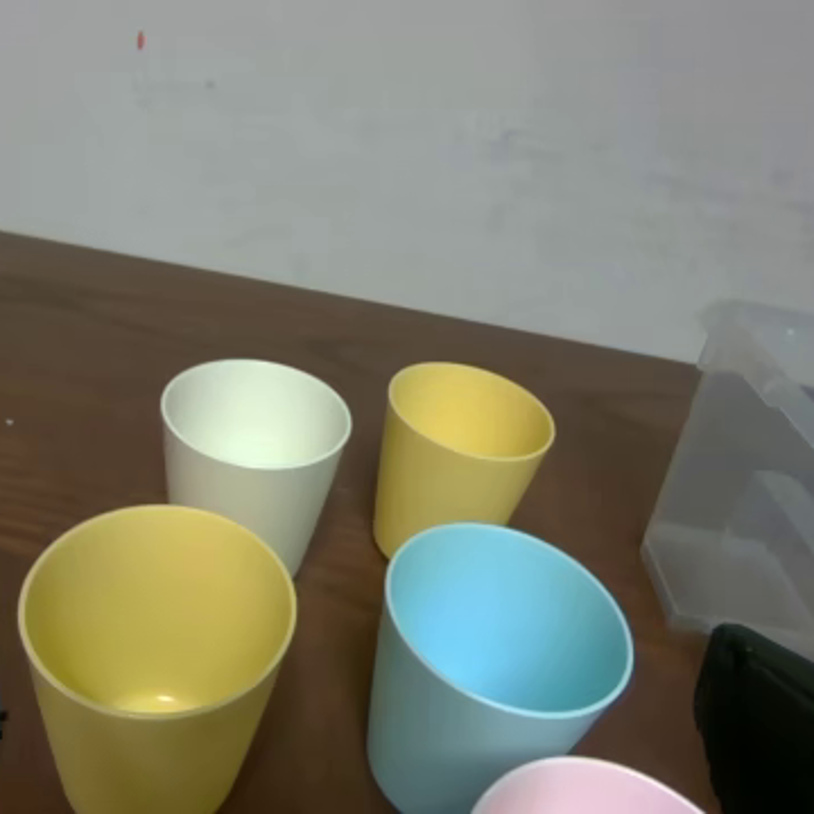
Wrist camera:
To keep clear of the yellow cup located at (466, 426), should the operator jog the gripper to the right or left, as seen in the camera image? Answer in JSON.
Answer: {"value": "left"}
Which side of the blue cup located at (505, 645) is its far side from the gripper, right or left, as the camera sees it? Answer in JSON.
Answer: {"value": "right"}
